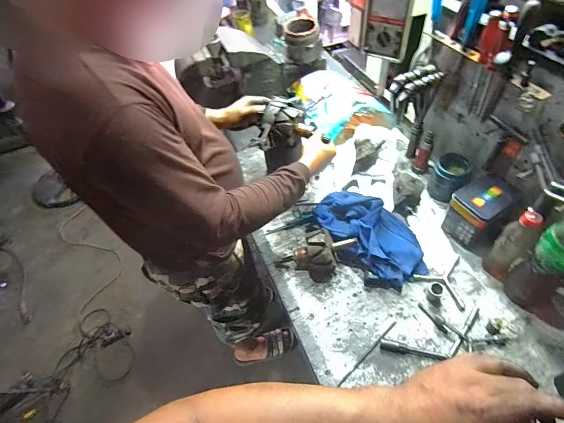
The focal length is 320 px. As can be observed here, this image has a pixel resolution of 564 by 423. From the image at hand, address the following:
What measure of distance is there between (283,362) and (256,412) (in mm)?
1204

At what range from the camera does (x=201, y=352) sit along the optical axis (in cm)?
156.2

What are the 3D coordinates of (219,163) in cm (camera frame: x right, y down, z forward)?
(-13.5, -10.5, 71.9)

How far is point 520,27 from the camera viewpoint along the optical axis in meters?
0.54

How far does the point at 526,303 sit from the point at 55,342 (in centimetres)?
199.4

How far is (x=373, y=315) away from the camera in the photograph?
0.68 metres

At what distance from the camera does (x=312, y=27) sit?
106.6 centimetres

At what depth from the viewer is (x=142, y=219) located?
2.482ft

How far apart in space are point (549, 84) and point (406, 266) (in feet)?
1.47

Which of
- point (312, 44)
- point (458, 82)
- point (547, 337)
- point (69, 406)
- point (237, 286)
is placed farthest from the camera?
point (69, 406)

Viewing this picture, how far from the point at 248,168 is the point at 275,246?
1.010 ft

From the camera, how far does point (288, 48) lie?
1.14m

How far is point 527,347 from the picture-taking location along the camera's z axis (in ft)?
1.98

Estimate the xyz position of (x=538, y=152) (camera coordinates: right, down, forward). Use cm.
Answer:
(49.1, -11.4, 57.4)

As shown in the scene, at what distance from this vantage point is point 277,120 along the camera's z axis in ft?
2.65

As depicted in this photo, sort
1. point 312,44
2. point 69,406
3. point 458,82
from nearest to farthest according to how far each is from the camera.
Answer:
point 458,82 → point 312,44 → point 69,406

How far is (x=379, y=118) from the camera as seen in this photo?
3.307 ft

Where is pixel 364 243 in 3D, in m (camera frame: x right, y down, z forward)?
(0.189, 0.073, 0.718)

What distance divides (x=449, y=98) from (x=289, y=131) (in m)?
0.41

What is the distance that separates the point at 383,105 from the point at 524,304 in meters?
0.69

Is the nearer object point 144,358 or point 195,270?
point 195,270

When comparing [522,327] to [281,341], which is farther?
[281,341]

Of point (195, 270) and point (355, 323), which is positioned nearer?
point (355, 323)
